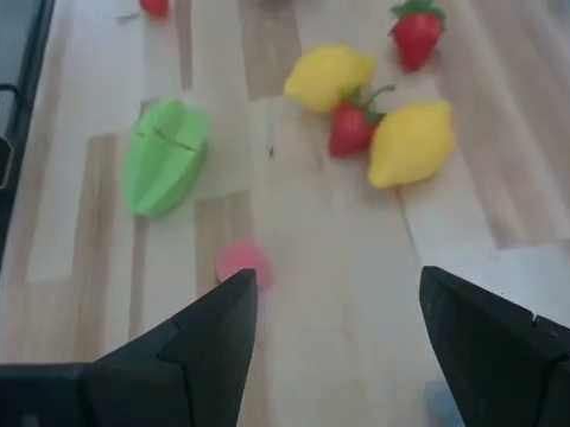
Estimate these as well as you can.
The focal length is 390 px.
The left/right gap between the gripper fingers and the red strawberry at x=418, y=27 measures 7 centimeters to the right.
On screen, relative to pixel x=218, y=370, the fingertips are higher.
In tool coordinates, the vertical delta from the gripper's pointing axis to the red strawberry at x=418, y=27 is 8 centimeters up.
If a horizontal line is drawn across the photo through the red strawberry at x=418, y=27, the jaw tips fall below it.
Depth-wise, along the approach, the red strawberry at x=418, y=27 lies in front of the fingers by 19 centimeters.
